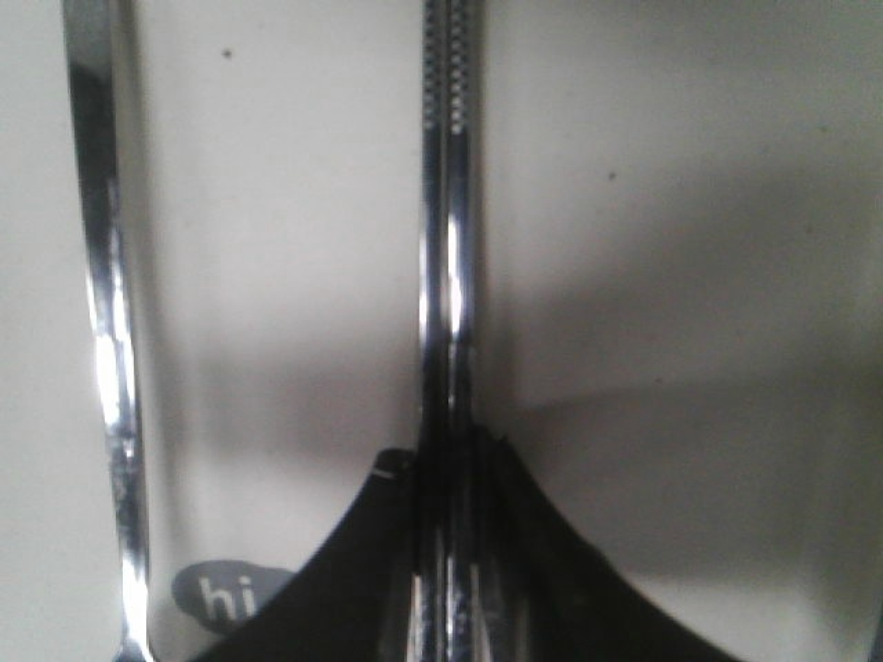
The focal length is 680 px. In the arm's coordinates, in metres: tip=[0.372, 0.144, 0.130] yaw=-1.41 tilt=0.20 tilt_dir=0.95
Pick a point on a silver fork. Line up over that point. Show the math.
Silver fork: at (105, 233)
Going straight down, the gripper lands at: (457, 490)
Error right in the picture ≈ -0.060 m
Error up in the picture ≈ 0.046 m
Picture right, in the arm's axes = (cos(yaw), sin(yaw)) = (cos(-1.41), sin(-1.41)) = (0.160, -0.987)
Picture up, in the arm's axes = (-sin(yaw), cos(yaw)) = (0.987, 0.160)
Move = error right · picture right + error up · picture up = -0.060 · (0.160, -0.987) + 0.046 · (0.987, 0.160) = (0.036, 0.067) m
Goal = tip + move = (0.372, 0.144) + (0.036, 0.067) = (0.408, 0.211) m
Distance to move = √(0.036² + 0.067²) = 0.076 m
Lined up before moving (within 0.02 m)? 0.076 ≥ 0.02, so no
